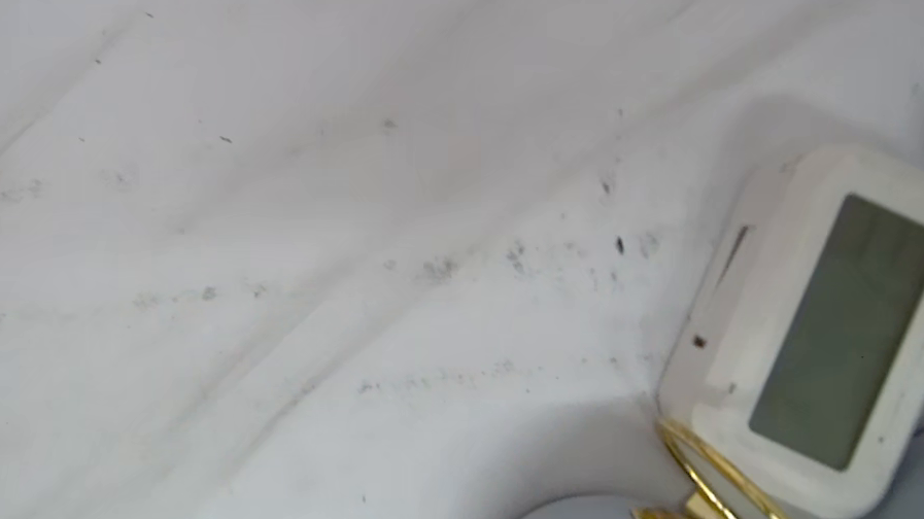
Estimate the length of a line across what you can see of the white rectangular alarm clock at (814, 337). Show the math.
True span ≈ 8.8 cm
Edges: (754, 480), (891, 158)
Span in pixels = sqrt((891 - 754)^2 + (480 - 158)^2) = 350 px
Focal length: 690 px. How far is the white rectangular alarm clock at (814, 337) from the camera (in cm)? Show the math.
Depth = focal length * true span / span in pixels = 690 * 8.8 / 350 = 17.3 cm
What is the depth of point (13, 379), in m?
0.238
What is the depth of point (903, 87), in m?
0.213
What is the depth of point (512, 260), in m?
0.224
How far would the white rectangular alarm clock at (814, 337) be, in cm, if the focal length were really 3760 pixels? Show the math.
Depth = focal length * true span / span in pixels = 3760 * 8.8 / 350 = 94.5 cm
